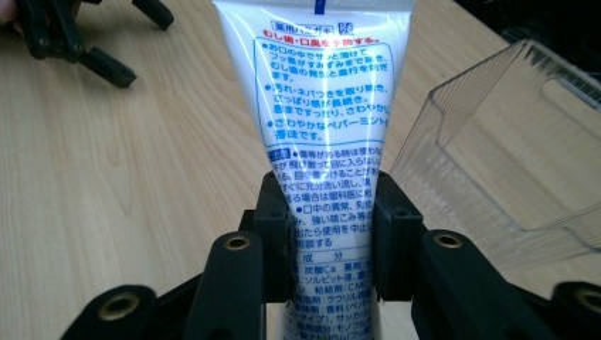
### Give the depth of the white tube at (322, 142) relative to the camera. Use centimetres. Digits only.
8.5

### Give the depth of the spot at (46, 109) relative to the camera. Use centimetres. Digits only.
27.2

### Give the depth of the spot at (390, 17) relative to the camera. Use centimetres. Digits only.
8.9

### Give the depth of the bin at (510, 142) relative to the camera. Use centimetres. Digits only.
28.9

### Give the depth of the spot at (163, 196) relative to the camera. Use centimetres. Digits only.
24.0

